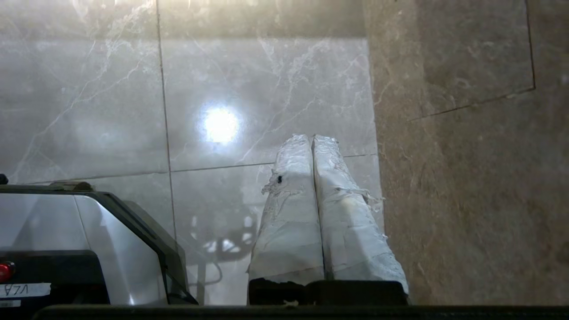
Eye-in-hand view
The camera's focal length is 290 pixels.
The scene depth at the spot at (x=58, y=86) is 659 mm.
From where the picture was taken, the spot at (x=265, y=34) is about 766 mm away.
The distance from the spot at (x=348, y=26) to the spot at (x=58, y=86) is 755 mm.
